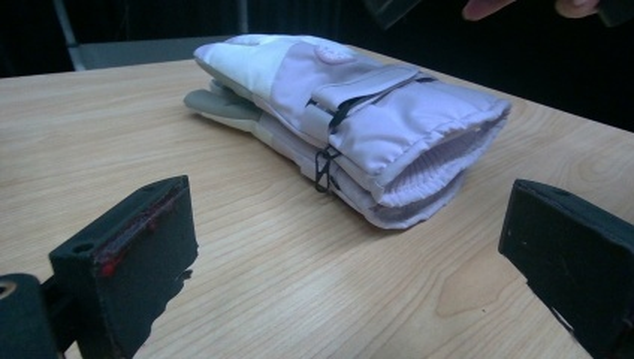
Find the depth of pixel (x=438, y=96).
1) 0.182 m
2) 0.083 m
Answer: 1) 0.182 m
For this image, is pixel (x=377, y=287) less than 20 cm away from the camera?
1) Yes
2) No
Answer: 1) Yes
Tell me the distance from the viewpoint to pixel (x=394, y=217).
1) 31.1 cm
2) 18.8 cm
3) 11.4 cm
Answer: 2) 18.8 cm
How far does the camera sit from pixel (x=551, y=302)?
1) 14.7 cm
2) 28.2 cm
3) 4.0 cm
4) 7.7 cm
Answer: 4) 7.7 cm
